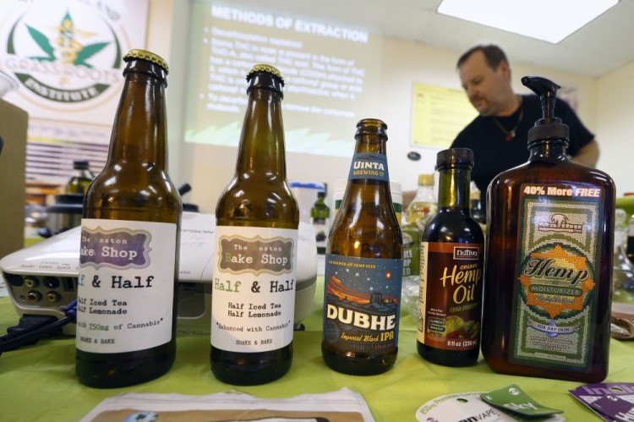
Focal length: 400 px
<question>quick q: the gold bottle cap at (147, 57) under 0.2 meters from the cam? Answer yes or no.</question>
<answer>no</answer>
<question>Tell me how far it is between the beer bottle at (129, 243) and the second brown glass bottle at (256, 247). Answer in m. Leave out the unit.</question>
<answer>0.084</answer>
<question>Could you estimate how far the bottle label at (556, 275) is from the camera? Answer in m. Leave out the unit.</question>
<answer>0.304</answer>
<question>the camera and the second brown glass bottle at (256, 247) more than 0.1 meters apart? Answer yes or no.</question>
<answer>yes</answer>
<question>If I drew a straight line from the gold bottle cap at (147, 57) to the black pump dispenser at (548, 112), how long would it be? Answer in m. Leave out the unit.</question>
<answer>0.306</answer>
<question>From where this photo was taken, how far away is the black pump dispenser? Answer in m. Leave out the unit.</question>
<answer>0.317</answer>
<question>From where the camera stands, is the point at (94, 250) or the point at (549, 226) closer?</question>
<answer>point at (94, 250)</answer>
